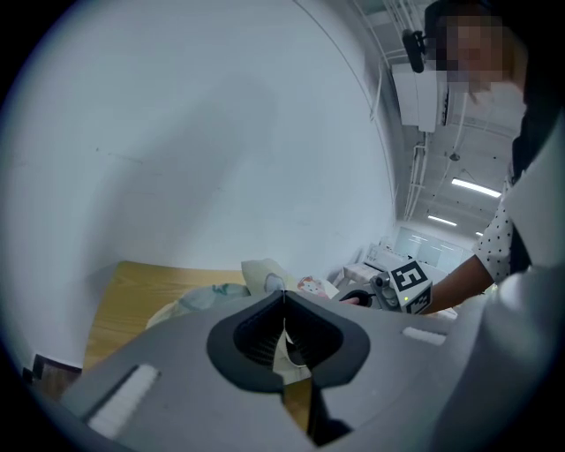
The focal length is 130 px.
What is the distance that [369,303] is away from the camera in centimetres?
19.7

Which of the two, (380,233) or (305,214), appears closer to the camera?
(305,214)

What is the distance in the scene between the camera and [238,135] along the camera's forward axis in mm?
327

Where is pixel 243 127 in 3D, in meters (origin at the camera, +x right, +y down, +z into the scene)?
(-0.111, -0.283, 0.327)

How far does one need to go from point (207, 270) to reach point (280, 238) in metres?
0.294

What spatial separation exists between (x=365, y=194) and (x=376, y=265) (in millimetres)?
785

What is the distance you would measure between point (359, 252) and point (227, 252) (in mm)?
1544

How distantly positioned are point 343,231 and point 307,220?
476 millimetres

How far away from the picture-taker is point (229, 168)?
1.121 ft

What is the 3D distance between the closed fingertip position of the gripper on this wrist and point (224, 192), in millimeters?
332

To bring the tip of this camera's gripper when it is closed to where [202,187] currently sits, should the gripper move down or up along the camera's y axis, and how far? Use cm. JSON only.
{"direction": "up", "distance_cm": 15.2}

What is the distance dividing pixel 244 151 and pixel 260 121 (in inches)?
4.59

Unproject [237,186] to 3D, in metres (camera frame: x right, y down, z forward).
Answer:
(-0.131, -0.114, 0.373)

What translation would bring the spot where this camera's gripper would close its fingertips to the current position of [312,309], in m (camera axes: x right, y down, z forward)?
(0.011, 0.000, -0.034)

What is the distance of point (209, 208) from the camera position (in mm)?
340

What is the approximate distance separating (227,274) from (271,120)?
0.525 meters

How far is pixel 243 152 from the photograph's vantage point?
0.352 m

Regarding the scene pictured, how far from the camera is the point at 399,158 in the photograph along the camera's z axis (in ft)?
7.042

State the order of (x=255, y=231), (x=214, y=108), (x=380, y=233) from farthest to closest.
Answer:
(x=380, y=233), (x=255, y=231), (x=214, y=108)

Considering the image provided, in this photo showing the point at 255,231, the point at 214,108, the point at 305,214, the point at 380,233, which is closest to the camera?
the point at 214,108

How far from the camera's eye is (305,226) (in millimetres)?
630

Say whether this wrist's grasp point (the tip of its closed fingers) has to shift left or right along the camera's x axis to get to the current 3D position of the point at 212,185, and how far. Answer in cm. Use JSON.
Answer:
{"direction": "left", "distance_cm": 19.4}

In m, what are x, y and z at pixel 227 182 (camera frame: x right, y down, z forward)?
(-0.152, -0.122, 0.350)

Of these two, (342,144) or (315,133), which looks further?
(342,144)

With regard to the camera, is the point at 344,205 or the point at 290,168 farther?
the point at 344,205

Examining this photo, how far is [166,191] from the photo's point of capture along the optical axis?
0.843 ft

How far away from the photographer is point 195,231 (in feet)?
1.084
